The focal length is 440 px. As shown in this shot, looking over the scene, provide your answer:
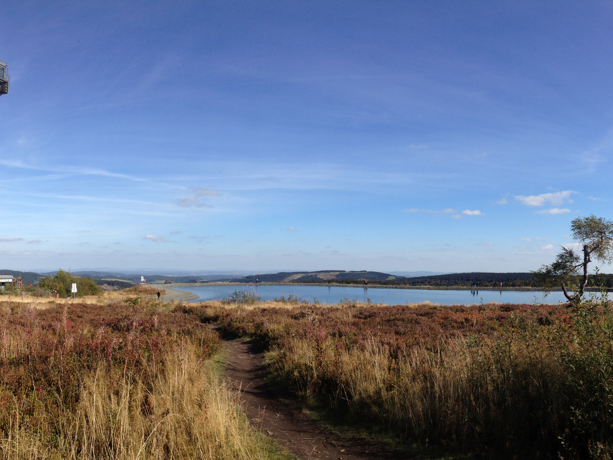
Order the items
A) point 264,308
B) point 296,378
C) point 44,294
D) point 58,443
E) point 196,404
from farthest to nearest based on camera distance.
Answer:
point 44,294 > point 264,308 > point 296,378 > point 196,404 > point 58,443

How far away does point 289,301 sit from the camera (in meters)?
28.8

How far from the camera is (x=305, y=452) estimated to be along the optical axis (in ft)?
18.7

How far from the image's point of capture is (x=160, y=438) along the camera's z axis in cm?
502

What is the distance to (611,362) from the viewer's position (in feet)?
14.1

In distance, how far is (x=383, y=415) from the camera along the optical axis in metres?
6.45

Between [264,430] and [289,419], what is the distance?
0.78 meters

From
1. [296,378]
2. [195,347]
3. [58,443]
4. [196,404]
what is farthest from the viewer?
[195,347]

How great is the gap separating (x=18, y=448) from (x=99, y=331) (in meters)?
3.86

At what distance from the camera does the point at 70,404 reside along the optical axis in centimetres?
601

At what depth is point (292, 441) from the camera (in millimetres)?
6100

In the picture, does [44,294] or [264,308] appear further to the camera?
[44,294]

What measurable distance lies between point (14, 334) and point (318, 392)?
7241 mm

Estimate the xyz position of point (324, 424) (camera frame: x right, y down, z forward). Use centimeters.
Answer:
(32, 298, 685)

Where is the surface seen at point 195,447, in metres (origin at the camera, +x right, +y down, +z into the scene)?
(-1.13, 2.32, 5.03)

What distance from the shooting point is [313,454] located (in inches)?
223

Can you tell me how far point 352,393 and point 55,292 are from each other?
4221cm

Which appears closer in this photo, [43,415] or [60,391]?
[43,415]

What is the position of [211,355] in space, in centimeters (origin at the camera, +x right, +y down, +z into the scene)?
(-226, 315, 1183)

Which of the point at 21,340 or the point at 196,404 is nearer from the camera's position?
the point at 196,404

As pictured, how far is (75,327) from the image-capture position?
12374 mm

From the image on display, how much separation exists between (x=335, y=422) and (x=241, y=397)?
200cm

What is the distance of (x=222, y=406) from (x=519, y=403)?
3.70m
